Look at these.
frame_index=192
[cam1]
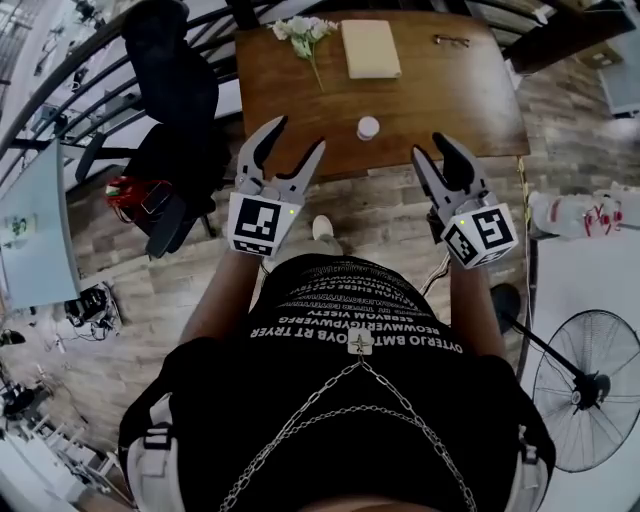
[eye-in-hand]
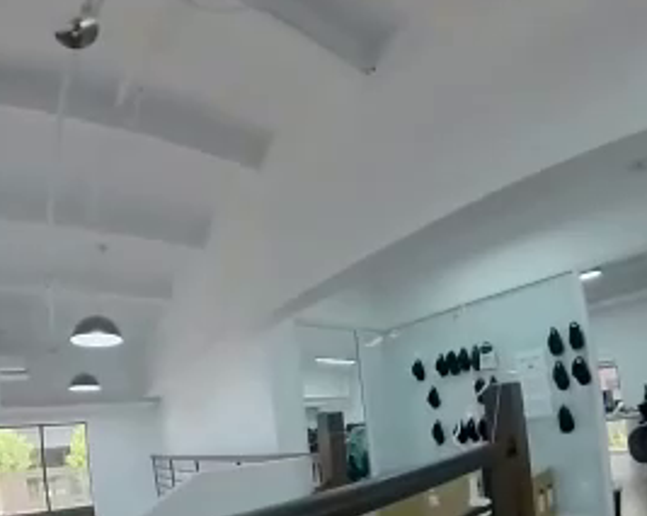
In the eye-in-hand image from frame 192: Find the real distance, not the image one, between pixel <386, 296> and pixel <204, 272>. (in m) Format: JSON {"value_m": 2.20}
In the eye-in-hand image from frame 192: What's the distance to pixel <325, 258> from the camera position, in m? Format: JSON {"value_m": 2.57}
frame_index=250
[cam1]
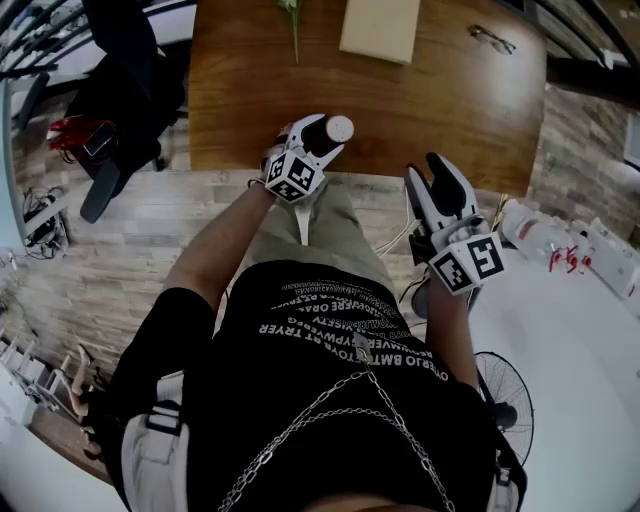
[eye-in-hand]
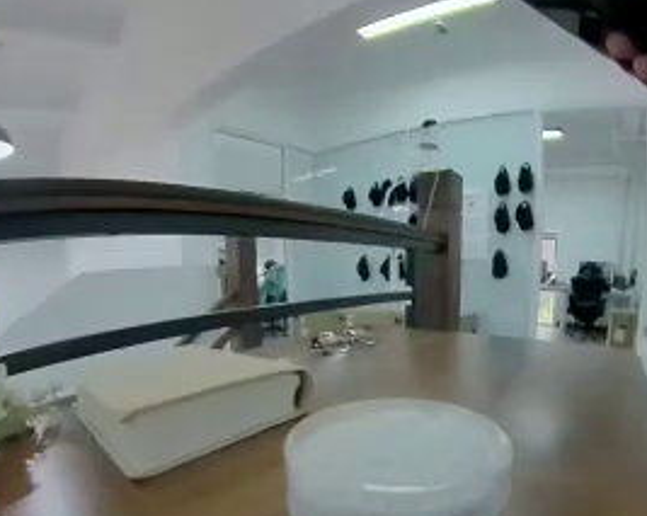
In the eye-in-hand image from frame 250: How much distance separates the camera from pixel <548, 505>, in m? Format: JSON {"value_m": 0.13}
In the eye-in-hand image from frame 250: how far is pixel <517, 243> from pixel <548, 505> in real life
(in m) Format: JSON {"value_m": 3.23}
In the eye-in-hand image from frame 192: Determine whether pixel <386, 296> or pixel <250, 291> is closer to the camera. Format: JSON {"value": "pixel <250, 291>"}
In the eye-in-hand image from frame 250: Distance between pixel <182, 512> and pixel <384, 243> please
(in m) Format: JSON {"value_m": 1.02}
